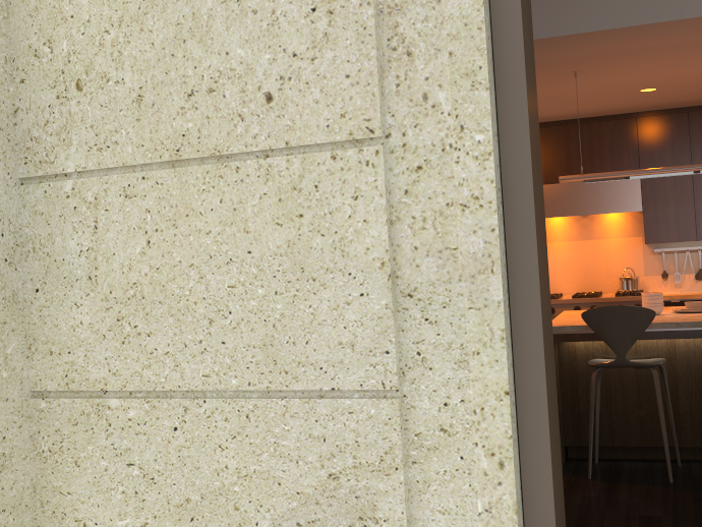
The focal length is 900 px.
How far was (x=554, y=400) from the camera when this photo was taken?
6.48 feet

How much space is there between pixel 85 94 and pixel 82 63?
0.25ft

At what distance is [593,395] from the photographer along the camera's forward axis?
549 centimetres

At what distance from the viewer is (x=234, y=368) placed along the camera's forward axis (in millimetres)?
2041

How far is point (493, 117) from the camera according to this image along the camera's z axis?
1869mm

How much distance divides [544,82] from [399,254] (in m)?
4.94

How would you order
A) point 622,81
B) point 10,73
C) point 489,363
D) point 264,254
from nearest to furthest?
point 489,363, point 264,254, point 10,73, point 622,81

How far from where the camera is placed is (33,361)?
2.25 metres

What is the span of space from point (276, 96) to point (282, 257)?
14.1 inches

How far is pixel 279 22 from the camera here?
6.49 ft

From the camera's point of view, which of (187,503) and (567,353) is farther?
(567,353)

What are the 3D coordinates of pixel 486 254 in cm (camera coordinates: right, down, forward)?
(28, -2, 185)

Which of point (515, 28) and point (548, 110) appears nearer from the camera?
point (515, 28)

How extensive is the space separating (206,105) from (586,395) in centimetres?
444

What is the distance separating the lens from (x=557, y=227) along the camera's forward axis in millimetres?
8853

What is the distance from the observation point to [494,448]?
1859 mm

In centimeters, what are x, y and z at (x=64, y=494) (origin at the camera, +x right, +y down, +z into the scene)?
(-71, 57, 223)

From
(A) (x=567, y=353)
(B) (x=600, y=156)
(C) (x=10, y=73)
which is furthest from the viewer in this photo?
(B) (x=600, y=156)

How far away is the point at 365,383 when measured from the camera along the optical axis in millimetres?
1929

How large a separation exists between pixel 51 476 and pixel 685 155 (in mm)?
7191

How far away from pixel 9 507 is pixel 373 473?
91 centimetres

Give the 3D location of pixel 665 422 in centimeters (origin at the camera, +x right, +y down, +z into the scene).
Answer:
(199, 100, 575)

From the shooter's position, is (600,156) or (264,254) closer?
(264,254)
